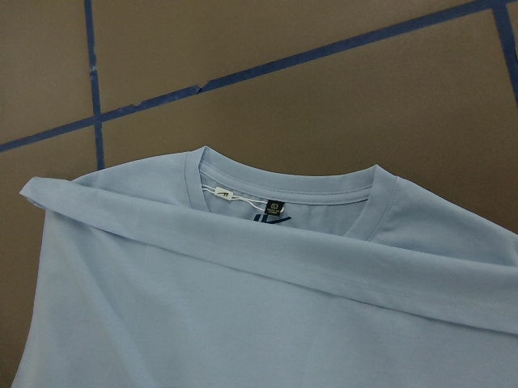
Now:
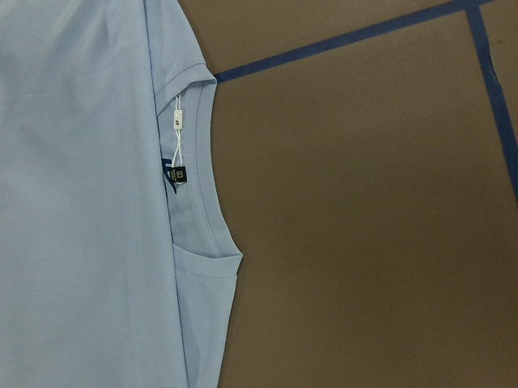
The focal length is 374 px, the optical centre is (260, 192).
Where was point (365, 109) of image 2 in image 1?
[392, 104]
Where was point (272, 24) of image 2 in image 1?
[303, 23]
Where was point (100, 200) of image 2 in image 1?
[137, 189]
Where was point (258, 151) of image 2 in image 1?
[288, 143]
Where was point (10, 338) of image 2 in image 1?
[51, 317]
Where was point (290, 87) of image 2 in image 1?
[320, 83]
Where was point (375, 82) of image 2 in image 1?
[403, 77]
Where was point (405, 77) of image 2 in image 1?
[432, 73]
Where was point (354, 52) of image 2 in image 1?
[383, 49]
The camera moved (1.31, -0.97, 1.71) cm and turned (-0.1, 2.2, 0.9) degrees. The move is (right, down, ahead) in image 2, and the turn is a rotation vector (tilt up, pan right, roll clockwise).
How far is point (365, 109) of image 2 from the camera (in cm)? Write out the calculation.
Same point in image 1: (392, 104)
Lens distortion: small
Without the rotation = (392, 104) rotated by (0.1, -2.2, -0.9) degrees = (375, 102)
Disparity in x = 375 - 365 = 10 px
Pixels from centre = 375 - 260 = 115 px
Depth = (focal length * move right - pixels from centre * move ahead) / disparity = (374 * 1.31 - 115 * 1.71) / 10 = (489.94 - 196.65) / 10 = 293.29 / 10 = 29.3 cm
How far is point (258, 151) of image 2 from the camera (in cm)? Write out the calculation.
Same point in image 1: (288, 143)
Lens distortion: small
Without the rotation = (288, 143) rotated by (0.1, -2.2, -0.9) degrees = (273, 142)
Disparity in x = 273 - 258 = 15 px
Pixels from centre = 273 - 260 = 13 px
Depth = (focal length * move right - pixels from centre * move ahead) / disparity = (374 * 1.31 - 13 * 1.71) / 15 = (489.94 - 22.23) / 15 = 467.71 / 15 = 31.2 cm
